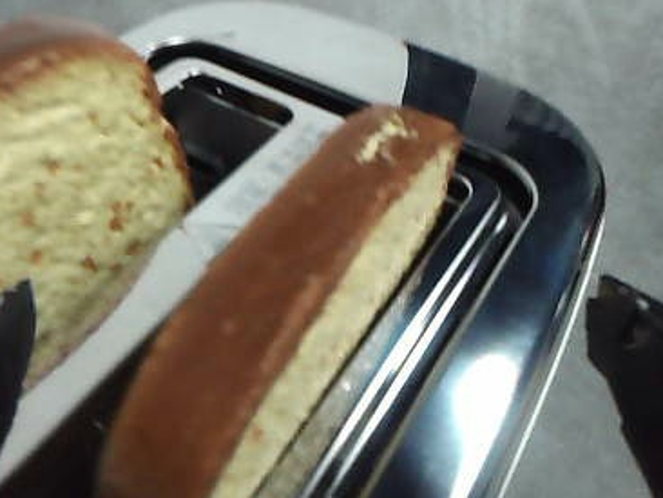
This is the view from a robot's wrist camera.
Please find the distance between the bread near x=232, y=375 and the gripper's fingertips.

roughly 2.0 cm

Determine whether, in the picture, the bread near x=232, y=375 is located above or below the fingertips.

below

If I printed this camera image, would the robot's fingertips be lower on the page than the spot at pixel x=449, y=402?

no

